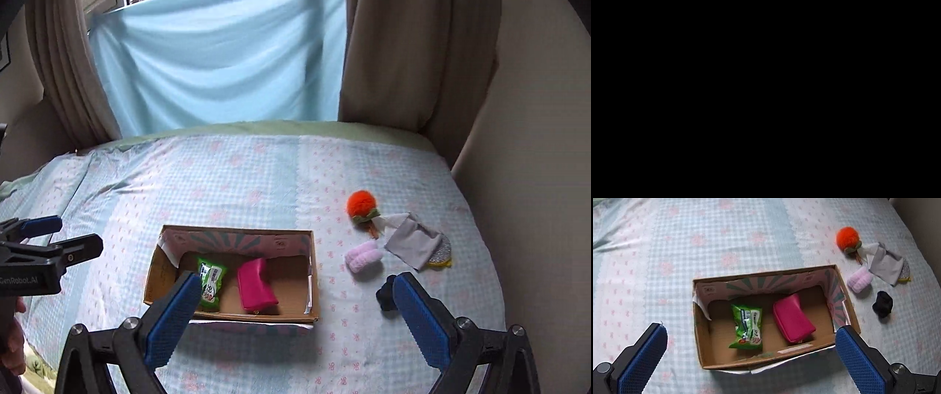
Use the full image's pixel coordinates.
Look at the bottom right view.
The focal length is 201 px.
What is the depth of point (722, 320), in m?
0.442
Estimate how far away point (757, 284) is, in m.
0.430
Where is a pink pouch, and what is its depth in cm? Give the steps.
Pixel: (792, 320)
Edges: (778, 327), (804, 313)
Apparent span = sqrt((804 - 778)^2 + (327 - 313)^2) = 30 px
Real span ≈ 6.4 cm
Depth = focal length * real span / apparent span = 201 * 6.4 / 30 = 42.9 cm
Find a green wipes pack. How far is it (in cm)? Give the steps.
Pixel: (747, 327)
Edges: (745, 349), (747, 306)
Apparent span = sqrt((747 - 745)^2 + (349 - 306)^2) = 43 px
Real span ≈ 9.2 cm
Depth = focal length * real span / apparent span = 201 * 9.2 / 43 = 43.0 cm
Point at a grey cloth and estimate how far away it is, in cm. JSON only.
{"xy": [884, 263], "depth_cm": 55.1}
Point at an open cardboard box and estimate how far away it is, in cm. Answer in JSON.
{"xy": [706, 349], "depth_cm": 35.4}
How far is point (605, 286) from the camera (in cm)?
46.1
